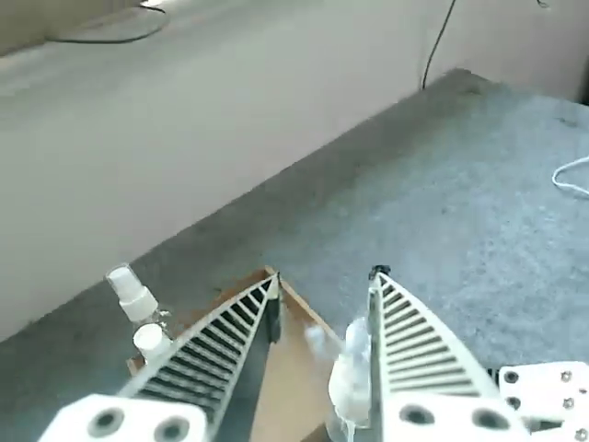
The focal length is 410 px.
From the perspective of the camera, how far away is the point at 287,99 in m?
0.541

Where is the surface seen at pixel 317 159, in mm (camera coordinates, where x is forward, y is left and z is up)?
(603, -34, 88)

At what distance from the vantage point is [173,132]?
1.531 feet

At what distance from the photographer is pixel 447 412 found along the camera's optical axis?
0.078m

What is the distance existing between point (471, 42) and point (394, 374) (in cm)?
77.1

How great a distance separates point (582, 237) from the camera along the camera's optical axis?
0.422 metres

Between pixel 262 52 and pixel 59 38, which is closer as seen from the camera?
pixel 59 38

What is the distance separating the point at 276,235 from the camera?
50.4 centimetres

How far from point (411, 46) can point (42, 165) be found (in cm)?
52.6

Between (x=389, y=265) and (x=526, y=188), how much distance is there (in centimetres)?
19.5

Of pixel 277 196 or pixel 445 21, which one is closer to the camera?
pixel 277 196

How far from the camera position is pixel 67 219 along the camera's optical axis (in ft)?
1.447

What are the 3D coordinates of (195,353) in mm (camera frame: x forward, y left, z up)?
(95, 23, -30)

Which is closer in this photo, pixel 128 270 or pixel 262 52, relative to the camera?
pixel 128 270

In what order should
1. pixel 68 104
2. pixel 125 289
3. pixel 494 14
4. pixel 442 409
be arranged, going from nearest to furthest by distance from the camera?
pixel 442 409
pixel 125 289
pixel 68 104
pixel 494 14

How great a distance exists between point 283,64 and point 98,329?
371mm

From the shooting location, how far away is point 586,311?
36.4 centimetres

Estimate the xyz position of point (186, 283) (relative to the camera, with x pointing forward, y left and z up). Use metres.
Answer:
(0.475, 0.123, -0.071)

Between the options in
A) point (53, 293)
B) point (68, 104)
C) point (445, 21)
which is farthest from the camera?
point (445, 21)

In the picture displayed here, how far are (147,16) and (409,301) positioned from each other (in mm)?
350

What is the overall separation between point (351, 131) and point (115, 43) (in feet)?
1.232

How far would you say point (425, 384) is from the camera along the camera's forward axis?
90 millimetres

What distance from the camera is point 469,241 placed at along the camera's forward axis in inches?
17.45
